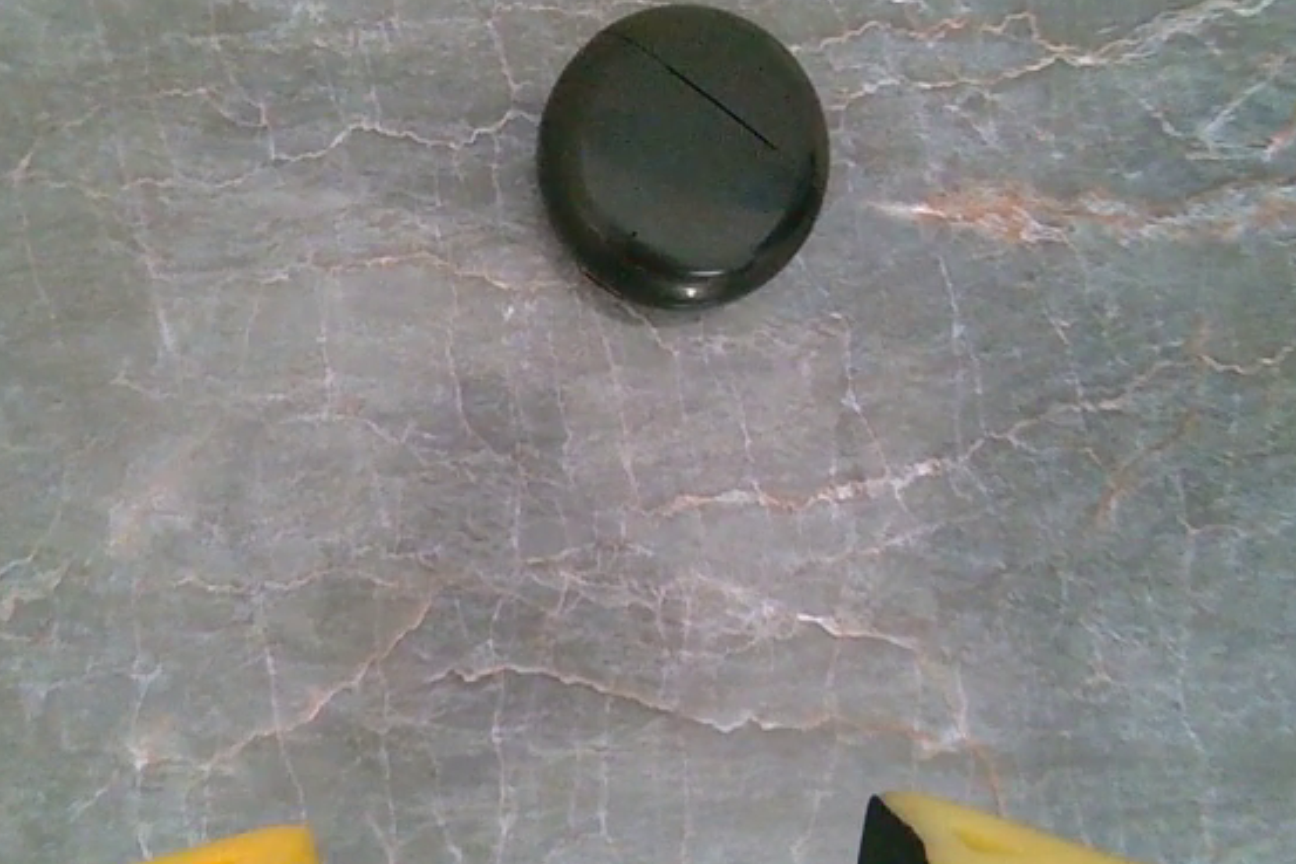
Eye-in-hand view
Q1. Hey, how wide's the black round disc at pixel (683, 129) (cm)?
A1. 4.8 cm.

Q2. i need the depth for the black round disc at pixel (683, 129)
Answer in cm.
A2. 14.9 cm.

